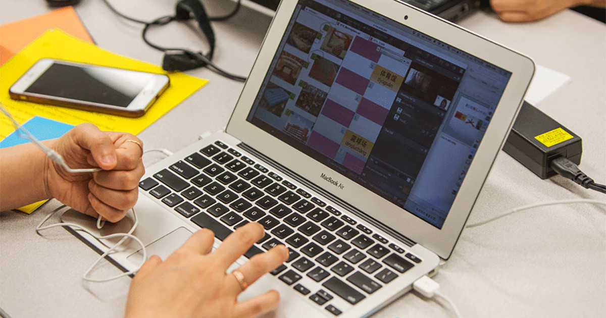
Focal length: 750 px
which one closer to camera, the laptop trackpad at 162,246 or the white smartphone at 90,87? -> It looks like the laptop trackpad is nearer.
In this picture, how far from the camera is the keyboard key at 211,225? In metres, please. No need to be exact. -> Approximately 0.57 metres.
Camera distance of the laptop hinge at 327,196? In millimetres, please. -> I'd say 603 millimetres.
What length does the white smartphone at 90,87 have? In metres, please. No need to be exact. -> Around 0.14 metres, longest side.
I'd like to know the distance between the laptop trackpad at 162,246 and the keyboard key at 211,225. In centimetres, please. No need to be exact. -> Around 4 centimetres, point to point.
